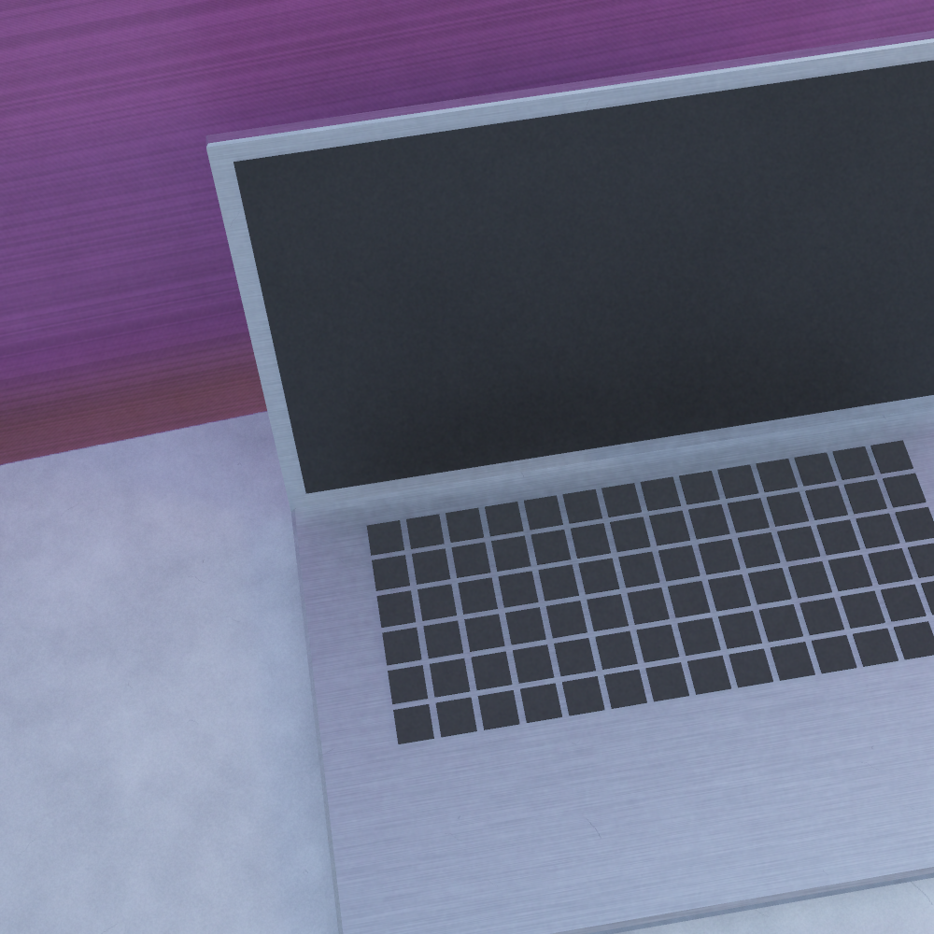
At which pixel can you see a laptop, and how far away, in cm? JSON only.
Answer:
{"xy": [609, 485], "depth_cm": 70.4}

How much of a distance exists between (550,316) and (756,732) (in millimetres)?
203

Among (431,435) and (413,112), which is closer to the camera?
(413,112)

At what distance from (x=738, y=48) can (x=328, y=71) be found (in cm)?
18.6

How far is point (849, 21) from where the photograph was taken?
2.158 ft

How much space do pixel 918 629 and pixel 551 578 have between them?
166 mm

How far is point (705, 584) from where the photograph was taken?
674mm

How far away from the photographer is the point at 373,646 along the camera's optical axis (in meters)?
0.664

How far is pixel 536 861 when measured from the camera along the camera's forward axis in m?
0.609

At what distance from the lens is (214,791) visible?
2.110ft

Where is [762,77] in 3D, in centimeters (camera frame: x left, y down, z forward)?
(-11.6, -15.3, 57.5)

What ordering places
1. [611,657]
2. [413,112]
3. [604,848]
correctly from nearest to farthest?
[413,112] → [604,848] → [611,657]

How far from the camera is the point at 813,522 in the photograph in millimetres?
689

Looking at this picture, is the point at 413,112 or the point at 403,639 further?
the point at 403,639

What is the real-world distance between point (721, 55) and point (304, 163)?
210mm

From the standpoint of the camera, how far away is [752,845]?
2.000 feet

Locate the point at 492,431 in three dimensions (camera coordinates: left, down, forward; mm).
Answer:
(-12, -16, 687)

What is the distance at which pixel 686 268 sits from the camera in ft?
2.085
